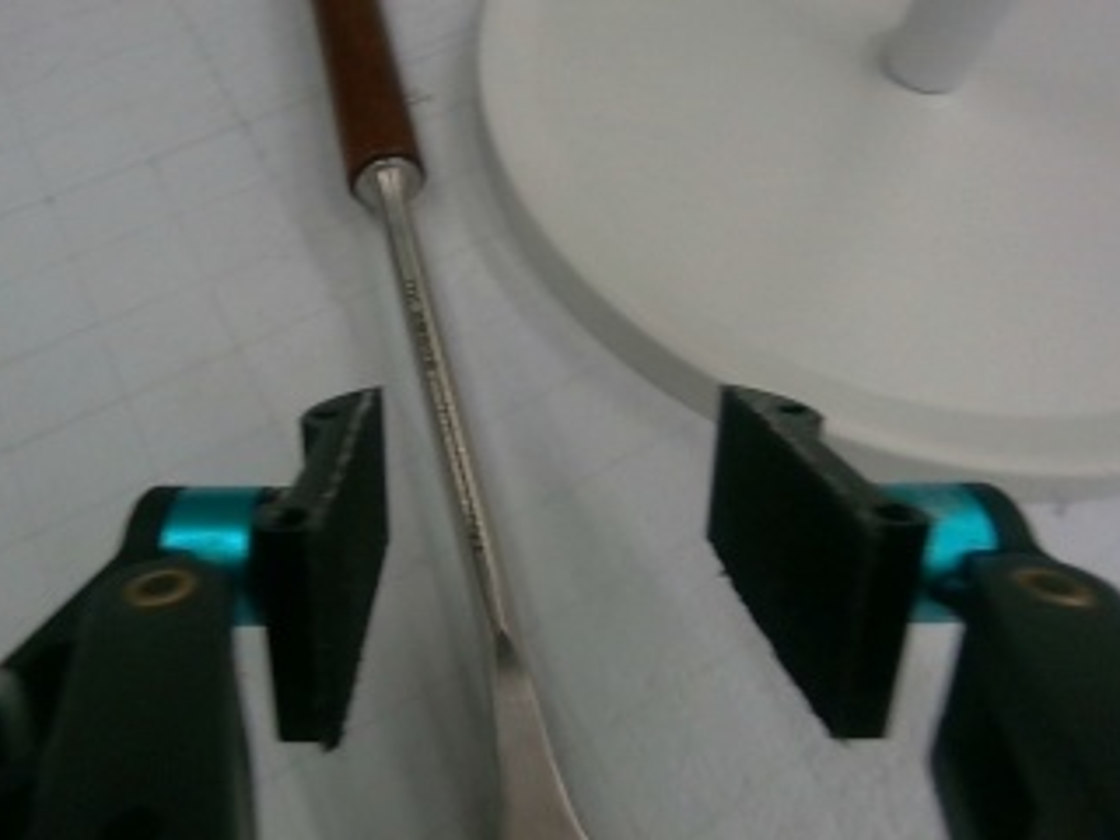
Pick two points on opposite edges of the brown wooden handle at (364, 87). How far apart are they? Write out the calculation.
Real size ≈ 1.5 cm
Opposite edges: (334, 95), (398, 79)
Size in the image = sqrt((398 - 334)^2 + (95 - 79)^2) = 66 px
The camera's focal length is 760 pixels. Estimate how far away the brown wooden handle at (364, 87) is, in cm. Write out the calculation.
Distance = focal length * real size / size in the image = 760 * 1.5 / 66 = 17.3 cm
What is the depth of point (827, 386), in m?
0.14
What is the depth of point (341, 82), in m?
0.17
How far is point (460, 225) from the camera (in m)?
0.17
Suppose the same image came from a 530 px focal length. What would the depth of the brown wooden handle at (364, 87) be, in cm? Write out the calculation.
Distance = focal length * real size / size in the image = 530 * 1.5 / 66 = 12.0 cm
